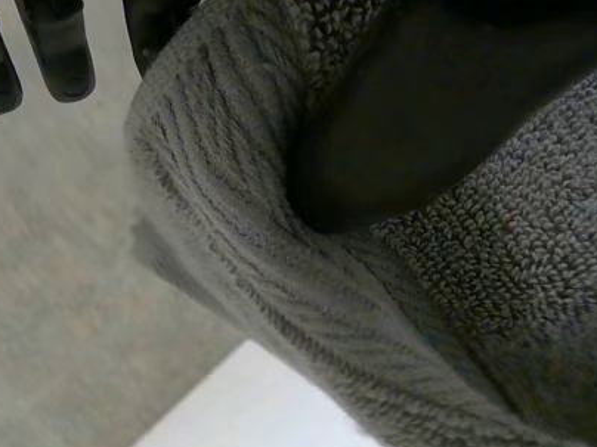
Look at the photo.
Input: How much distance separates the camera from pixel (11, 264)?
Output: Looks like 23.3 inches.
Input: How much distance separates the camera from pixel (21, 205)?
Output: Looks like 23.4 inches.
Input: How much distance separates the camera from pixel (80, 260)?
Output: Looks like 24.4 inches.
Input: How much distance separates the camera from pixel (123, 369)?
Output: Looks like 25.2 inches.
Input: How much distance separates the camera from pixel (3, 130)?
Output: Looks like 23.1 inches.
Input: How much distance separates the camera from pixel (217, 394)?
Output: Looks like 24.6 inches.
